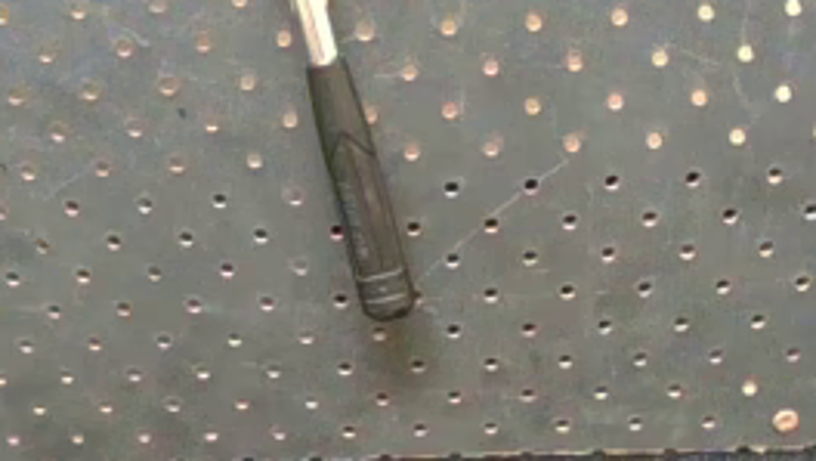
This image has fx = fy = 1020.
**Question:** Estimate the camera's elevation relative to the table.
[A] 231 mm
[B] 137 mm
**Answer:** A

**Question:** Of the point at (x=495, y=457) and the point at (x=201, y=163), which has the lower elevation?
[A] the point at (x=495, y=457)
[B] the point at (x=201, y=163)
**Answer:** A

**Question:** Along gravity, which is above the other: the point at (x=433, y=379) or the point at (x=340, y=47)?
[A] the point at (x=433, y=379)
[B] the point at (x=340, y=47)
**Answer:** B

